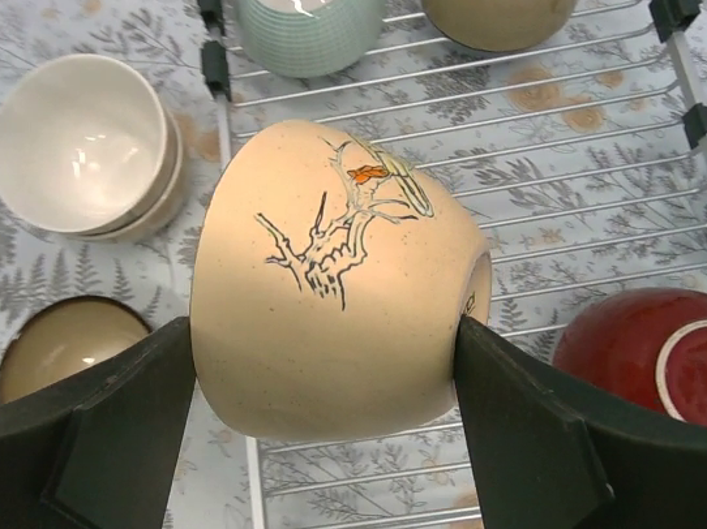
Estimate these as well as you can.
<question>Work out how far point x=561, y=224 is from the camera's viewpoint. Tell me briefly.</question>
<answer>About 0.37 metres from the camera.</answer>
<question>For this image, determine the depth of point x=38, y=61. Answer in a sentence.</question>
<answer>I'd say 0.43 metres.</answer>
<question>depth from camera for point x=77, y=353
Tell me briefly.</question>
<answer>Approximately 0.34 metres.</answer>
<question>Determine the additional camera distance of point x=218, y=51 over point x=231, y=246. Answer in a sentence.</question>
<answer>Point x=218, y=51 is 0.20 metres farther back.</answer>
